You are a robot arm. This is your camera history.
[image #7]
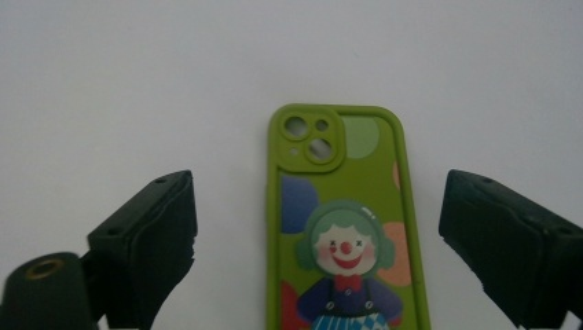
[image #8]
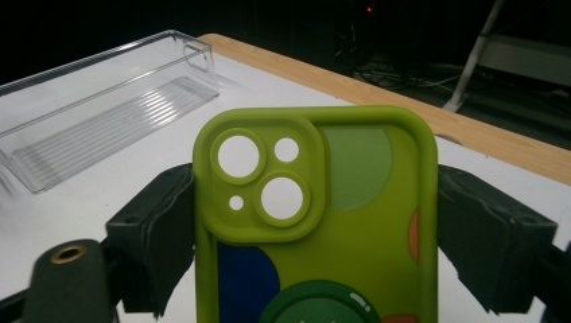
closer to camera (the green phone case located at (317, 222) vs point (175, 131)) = the green phone case located at (317, 222)
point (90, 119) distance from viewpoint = 32.2 cm
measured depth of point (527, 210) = 6.3 cm
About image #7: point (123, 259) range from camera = 5.9 cm
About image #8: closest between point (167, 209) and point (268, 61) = point (167, 209)
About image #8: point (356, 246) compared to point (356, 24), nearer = point (356, 246)
